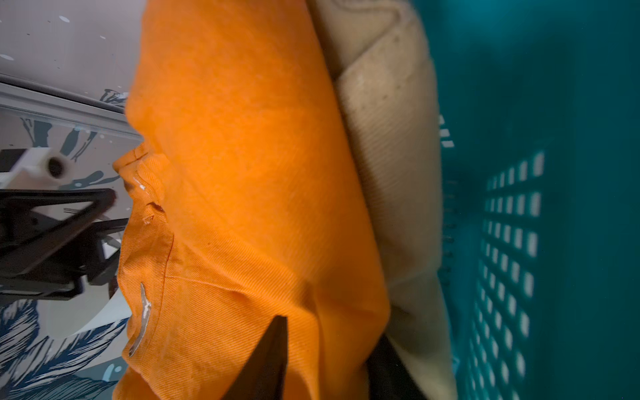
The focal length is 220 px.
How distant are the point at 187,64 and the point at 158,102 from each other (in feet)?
0.079

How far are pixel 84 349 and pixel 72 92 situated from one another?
457 mm

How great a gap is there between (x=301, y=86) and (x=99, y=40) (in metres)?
0.422

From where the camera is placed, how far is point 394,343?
0.297 feet

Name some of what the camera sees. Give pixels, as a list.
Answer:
- basket [519, 104]

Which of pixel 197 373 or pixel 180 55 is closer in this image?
pixel 180 55

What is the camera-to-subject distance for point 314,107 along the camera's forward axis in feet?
0.220

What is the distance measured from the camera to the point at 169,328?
15.8 cm

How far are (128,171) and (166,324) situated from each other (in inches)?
5.83

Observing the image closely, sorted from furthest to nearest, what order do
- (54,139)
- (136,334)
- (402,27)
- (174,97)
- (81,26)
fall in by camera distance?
(54,139) → (81,26) → (136,334) → (174,97) → (402,27)

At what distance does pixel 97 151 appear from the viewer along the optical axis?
45.0cm

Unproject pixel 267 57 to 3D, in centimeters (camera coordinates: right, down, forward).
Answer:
(-1.5, -3.8, 6.5)

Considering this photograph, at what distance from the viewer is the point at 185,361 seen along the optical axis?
142mm

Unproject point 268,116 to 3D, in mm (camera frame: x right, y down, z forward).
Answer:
(-15, -23, 68)

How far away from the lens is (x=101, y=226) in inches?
9.71

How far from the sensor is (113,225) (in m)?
0.248

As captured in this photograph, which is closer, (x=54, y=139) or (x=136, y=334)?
(x=136, y=334)

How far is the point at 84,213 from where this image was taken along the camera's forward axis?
0.725ft
